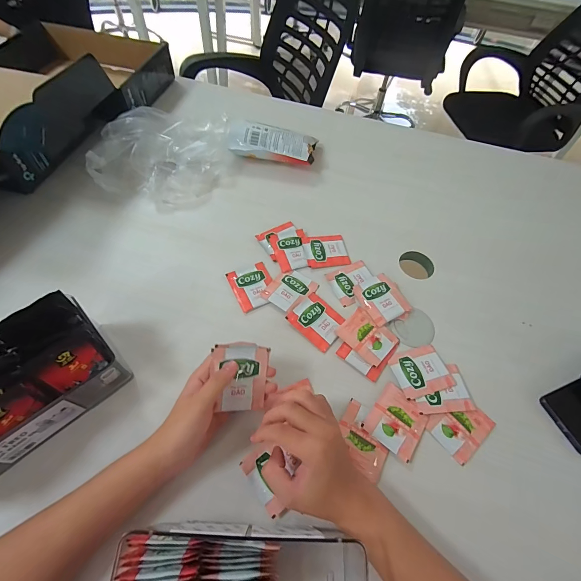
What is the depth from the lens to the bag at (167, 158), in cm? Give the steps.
Edges: (85, 158), (232, 158)
Real size parallel to the image plane: about 28.8 cm
Size in pixels = 232 - 85 = 147 px
Focal length: about 310 px
Distance = focal length * real size / size in pixels = 310 * 28.8 / 147 = 60.7 cm
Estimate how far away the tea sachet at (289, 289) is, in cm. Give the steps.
Edges: (270, 303), (306, 276)
Real size parallel to the image plane: about 7.1 cm
Size in pixels = sqrt((306 - 270)^2 + (303 - 276)^2) = 45 px
Distance = focal length * real size / size in pixels = 310 * 7.1 / 45 = 48.9 cm
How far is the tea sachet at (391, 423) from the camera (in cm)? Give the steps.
Edges: (374, 405), (419, 442)
Real size parallel to the image plane: about 7.5 cm
Size in pixels = sqrt((419 - 374)^2 + (442 - 405)^2) = 58 px
Distance = focal length * real size / size in pixels = 310 * 7.5 / 58 = 40.1 cm
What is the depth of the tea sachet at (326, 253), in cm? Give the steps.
Edges: (304, 251), (347, 251)
Real size parallel to the image plane: about 7.4 cm
Size in pixels = 347 - 304 = 43 px
Distance = focal length * real size / size in pixels = 310 * 7.4 / 43 = 53.3 cm
